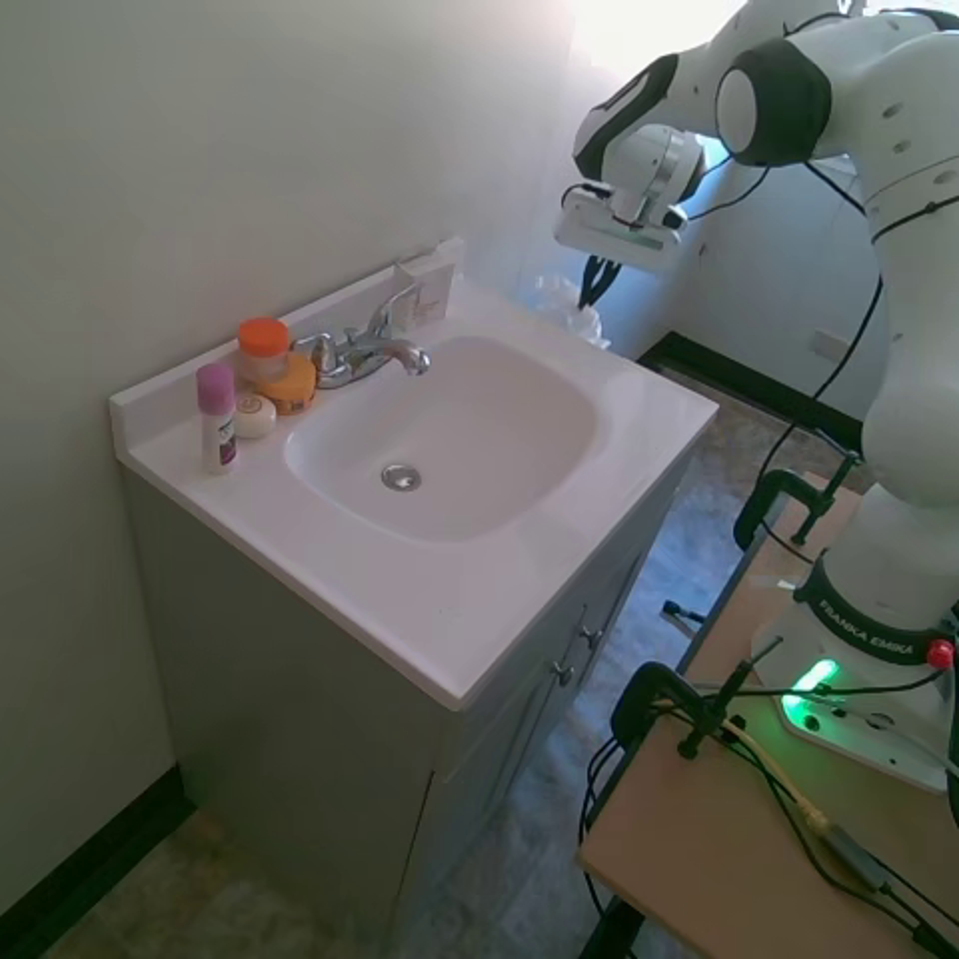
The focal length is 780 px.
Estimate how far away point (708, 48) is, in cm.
83.9
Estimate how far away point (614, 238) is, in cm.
121.2
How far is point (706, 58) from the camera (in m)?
0.837
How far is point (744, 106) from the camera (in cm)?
81.8
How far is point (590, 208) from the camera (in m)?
1.185
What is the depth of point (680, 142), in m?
1.025
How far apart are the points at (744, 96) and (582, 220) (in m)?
0.400
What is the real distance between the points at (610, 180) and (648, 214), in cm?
13.8
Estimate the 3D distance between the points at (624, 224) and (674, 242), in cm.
8.7
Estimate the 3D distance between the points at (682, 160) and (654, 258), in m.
0.215
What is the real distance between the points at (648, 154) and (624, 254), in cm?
21.8
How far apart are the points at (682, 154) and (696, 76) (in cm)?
18.4
